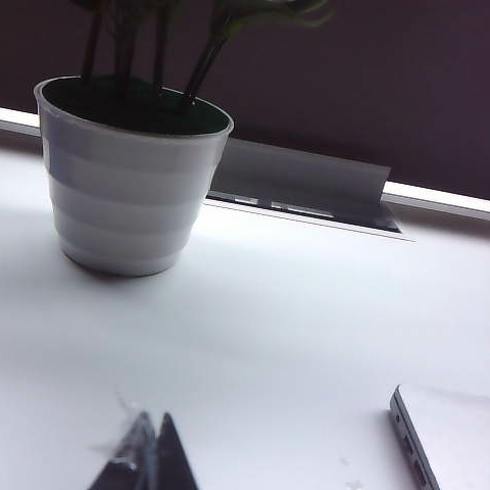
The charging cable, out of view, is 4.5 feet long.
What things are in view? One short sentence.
A potted plant, a grey flap over an opening in the table, the corner of a thin device with ports, and dark gripper tips are in view.
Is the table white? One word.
Yes
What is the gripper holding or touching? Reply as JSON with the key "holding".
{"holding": null}
Does the ribbed white plant pot seen at (x=130, y=184) sit on the left-hand side of the gripper in this picture? Yes or no?
Yes.
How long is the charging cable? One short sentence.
The charging cable is 4.5 feet long.
